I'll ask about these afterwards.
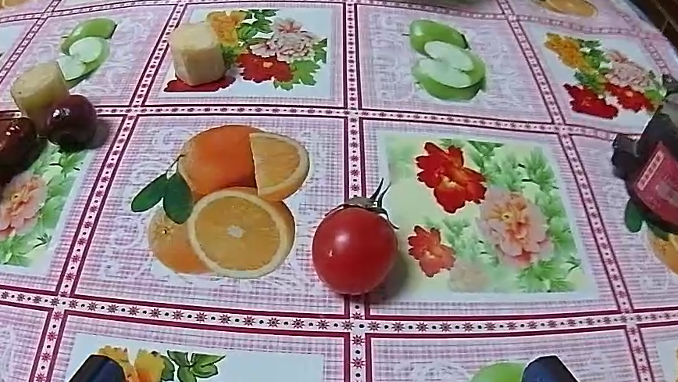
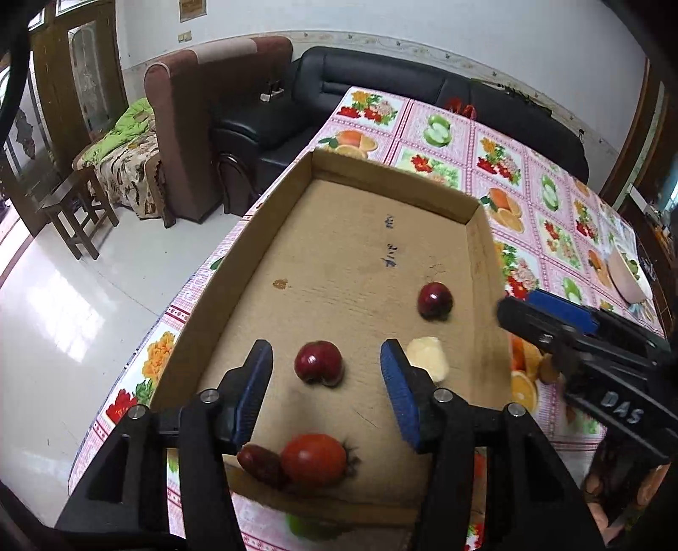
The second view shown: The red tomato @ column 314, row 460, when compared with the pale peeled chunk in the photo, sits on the left.
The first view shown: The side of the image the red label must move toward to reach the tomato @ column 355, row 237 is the left.
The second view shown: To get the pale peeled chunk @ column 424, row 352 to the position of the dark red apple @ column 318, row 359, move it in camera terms 6.7 cm to the left, 0.0 cm down and 0.4 cm back.
